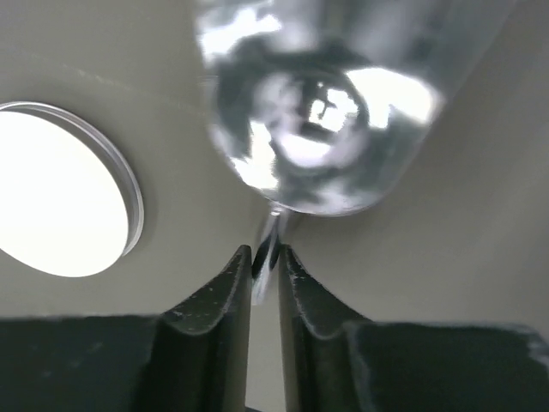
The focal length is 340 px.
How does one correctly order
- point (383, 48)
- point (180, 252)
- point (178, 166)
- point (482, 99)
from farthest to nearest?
point (180, 252) > point (178, 166) > point (482, 99) > point (383, 48)

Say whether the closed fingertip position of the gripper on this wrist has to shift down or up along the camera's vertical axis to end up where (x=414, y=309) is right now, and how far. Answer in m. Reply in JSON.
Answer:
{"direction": "down", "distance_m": 0.030}

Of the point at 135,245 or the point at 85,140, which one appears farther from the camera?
the point at 135,245

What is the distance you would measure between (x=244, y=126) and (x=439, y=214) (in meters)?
0.093

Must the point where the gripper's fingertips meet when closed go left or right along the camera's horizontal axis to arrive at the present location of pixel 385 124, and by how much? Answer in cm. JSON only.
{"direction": "right", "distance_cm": 3.7}

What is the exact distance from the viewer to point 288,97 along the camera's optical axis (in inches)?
3.81

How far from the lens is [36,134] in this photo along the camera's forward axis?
0.139 m

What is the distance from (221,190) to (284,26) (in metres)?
0.075

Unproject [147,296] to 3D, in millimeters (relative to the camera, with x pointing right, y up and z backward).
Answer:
(-71, -49, -187)

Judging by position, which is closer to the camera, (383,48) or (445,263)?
(383,48)

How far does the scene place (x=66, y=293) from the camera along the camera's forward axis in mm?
195

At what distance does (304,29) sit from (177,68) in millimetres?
57

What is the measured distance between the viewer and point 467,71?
116mm

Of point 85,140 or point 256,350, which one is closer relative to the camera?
point 85,140

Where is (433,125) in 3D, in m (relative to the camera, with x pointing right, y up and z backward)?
(0.060, 0.031, -0.126)

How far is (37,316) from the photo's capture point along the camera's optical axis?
208mm

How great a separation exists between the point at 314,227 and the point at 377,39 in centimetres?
8.1

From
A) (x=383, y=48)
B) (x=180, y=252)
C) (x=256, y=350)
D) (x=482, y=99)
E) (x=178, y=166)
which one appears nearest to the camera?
(x=383, y=48)

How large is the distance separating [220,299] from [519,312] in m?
0.154

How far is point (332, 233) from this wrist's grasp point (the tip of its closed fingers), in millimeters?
32

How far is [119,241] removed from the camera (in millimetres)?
157

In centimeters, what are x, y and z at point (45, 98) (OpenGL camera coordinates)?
(-9.7, 4.7, -14.1)

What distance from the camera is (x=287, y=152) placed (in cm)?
10.1

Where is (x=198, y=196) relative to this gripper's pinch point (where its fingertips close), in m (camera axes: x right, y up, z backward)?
(-0.031, 0.026, -0.004)

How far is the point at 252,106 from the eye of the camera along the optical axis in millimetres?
100

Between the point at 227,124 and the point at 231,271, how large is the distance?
4.7 cm

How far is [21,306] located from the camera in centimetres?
20.6
